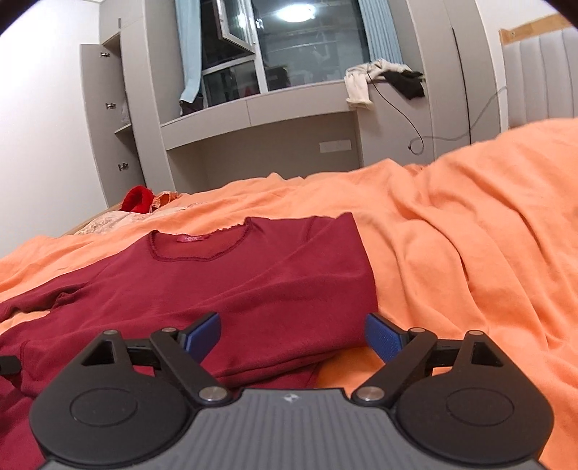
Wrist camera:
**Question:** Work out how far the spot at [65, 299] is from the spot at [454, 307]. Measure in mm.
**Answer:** 499

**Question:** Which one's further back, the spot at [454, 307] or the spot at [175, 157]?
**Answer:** spot at [175, 157]

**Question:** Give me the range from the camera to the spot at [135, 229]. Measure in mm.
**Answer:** 520

